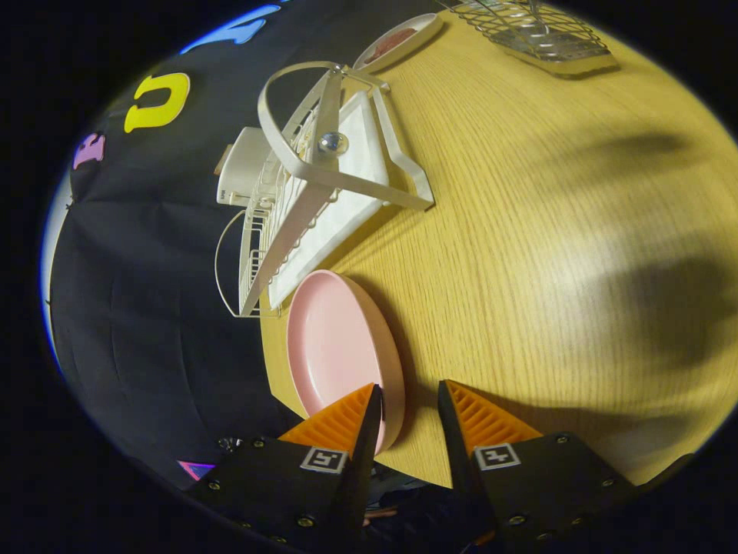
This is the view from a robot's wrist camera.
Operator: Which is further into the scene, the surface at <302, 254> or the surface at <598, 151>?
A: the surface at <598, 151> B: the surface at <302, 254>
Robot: B
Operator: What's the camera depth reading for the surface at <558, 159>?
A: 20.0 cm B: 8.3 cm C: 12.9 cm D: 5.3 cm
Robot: B
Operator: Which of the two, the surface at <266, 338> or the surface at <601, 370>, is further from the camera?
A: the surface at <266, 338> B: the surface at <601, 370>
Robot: A
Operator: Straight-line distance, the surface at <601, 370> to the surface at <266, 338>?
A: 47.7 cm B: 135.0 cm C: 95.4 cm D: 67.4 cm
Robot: D
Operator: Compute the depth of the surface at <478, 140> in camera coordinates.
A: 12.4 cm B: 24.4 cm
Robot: A
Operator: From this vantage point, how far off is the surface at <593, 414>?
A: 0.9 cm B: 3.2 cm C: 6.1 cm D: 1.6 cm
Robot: C
